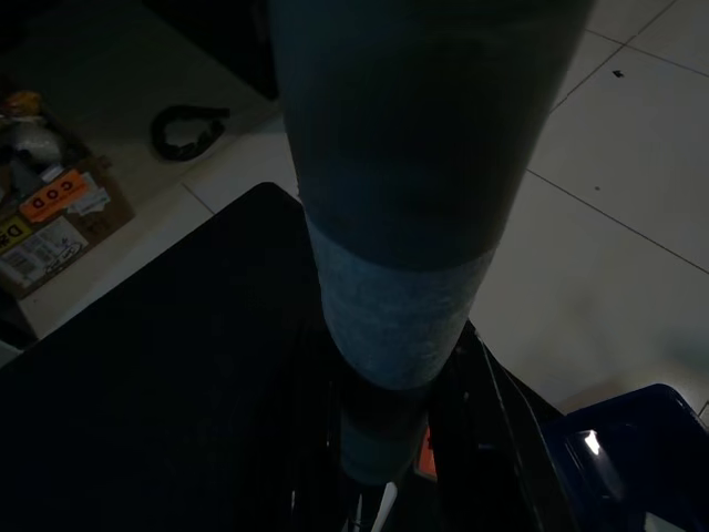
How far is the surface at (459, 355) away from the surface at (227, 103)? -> around 541 mm
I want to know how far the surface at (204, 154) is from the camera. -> around 499 mm
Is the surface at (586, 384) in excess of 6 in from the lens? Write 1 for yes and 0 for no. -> 1
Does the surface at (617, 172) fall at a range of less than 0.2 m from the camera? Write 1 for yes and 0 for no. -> 0
